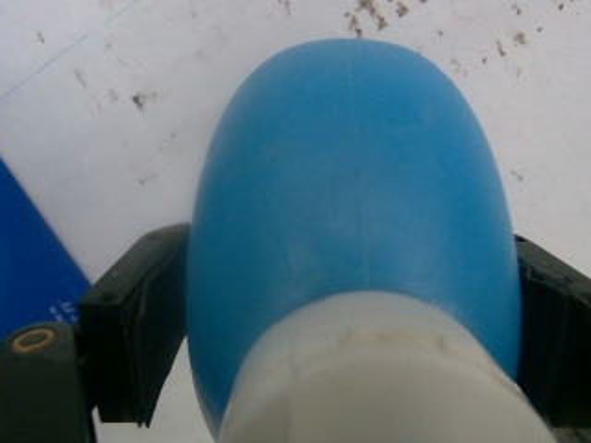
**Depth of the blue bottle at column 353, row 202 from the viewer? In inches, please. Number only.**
2.8

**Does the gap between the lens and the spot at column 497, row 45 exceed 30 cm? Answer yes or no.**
no

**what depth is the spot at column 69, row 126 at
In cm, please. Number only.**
21.2

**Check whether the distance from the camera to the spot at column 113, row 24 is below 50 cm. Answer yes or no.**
yes

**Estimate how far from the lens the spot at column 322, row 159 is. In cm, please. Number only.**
7.3

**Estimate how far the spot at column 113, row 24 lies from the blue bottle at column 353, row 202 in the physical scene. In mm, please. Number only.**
191

